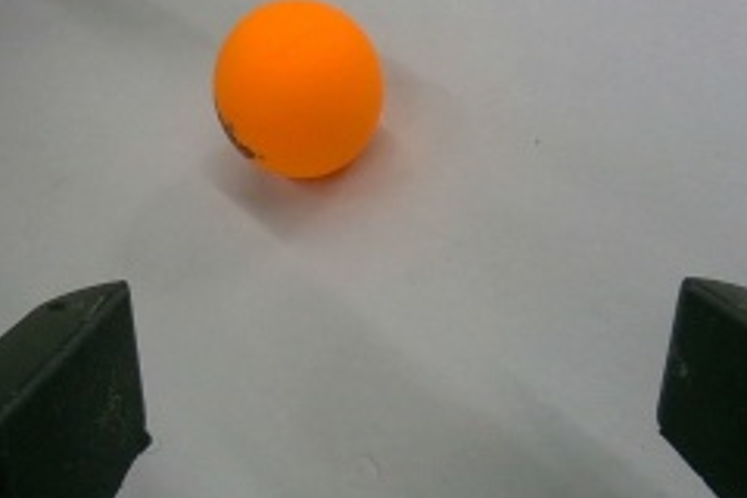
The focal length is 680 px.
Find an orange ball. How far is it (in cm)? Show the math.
Pixel: (297, 76)
Opposite edges: (216, 87), (381, 87)
Apparent span = 381 - 216 = 165 px
Real span: about 3.7 cm
Depth = focal length * real span / apparent span = 680 * 3.7 / 165 = 15.2 cm
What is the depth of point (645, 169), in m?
0.155
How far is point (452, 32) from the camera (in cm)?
19.0
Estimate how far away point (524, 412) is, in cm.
13.4
